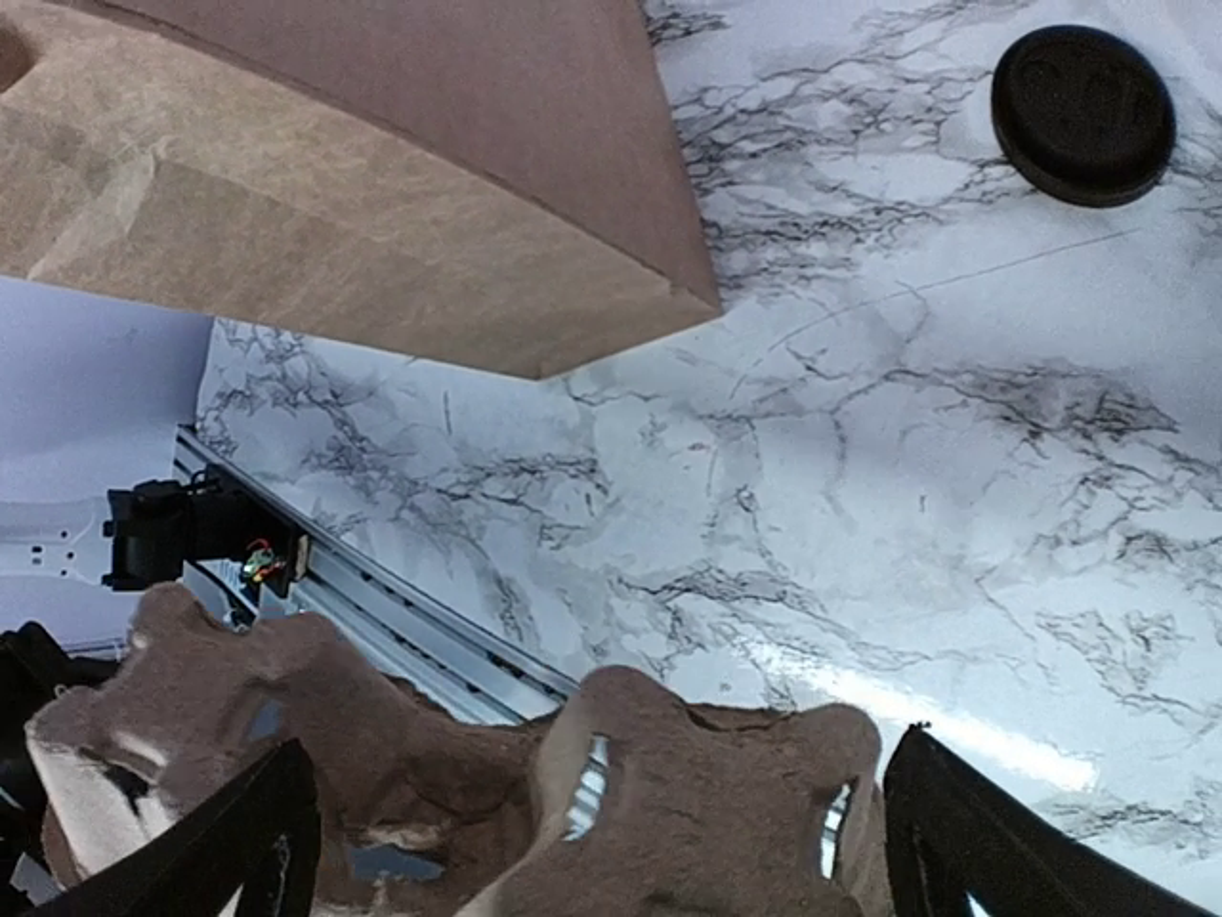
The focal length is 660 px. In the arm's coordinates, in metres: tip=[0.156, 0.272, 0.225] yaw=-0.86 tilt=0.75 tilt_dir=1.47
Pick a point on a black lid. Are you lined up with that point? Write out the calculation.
Black lid: at (1083, 115)
Spot straight below the gripper: (860, 593)
Gap right in the image: about 0.122 m
Gap up in the image: about 0.195 m
Image right, in the arm's axes = (cos(yaw), sin(yaw)) = (cos(-0.86), sin(-0.86)) = (0.652, -0.758)
Image up, in the arm's axes = (-sin(yaw), cos(yaw)) = (0.758, 0.652)
Move = gap right * image right + gap up * image up = 0.122 * (0.652, -0.758) + 0.195 * (0.758, 0.652) = (0.227, 0.035) m
New position = tip + move = (0.156, 0.272) + (0.227, 0.035) = (0.383, 0.307) m
Distance to move = sqrt(0.227^2 + 0.035^2) = 0.230 m
Lined up (within 0.02 m)? 0.230 >= 0.02, so no
